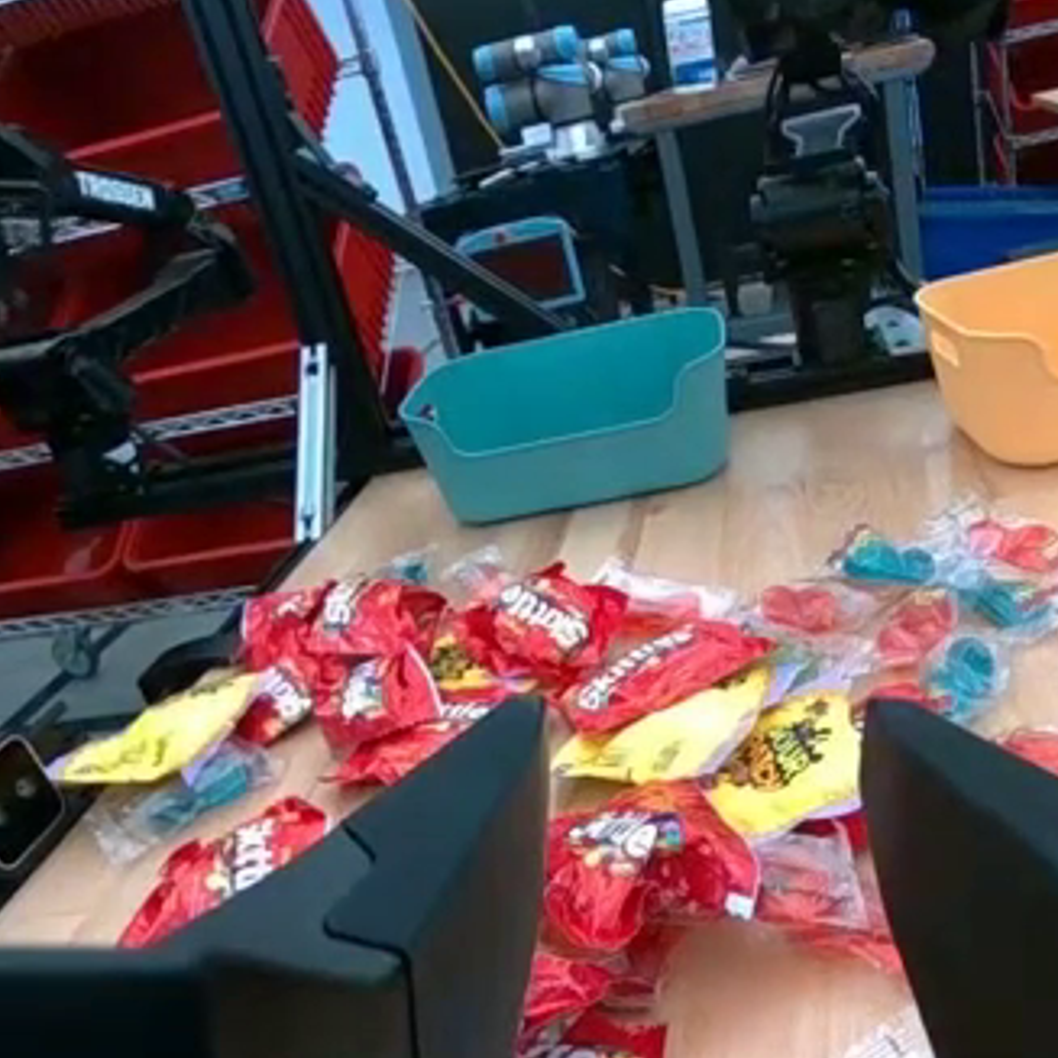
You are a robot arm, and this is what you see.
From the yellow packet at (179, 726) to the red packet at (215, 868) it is ten centimetres.
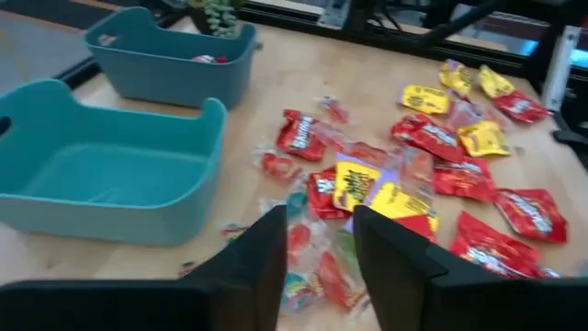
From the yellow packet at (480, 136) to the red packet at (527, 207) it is twelve centimetres.
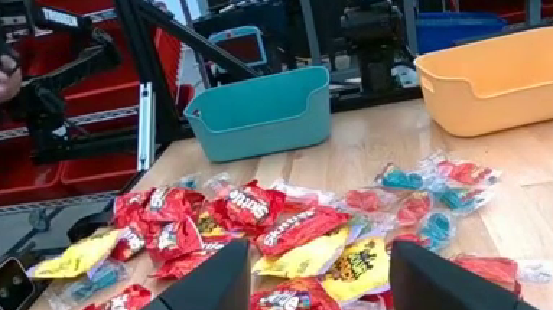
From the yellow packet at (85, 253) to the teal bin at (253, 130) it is twenty-six centimetres.
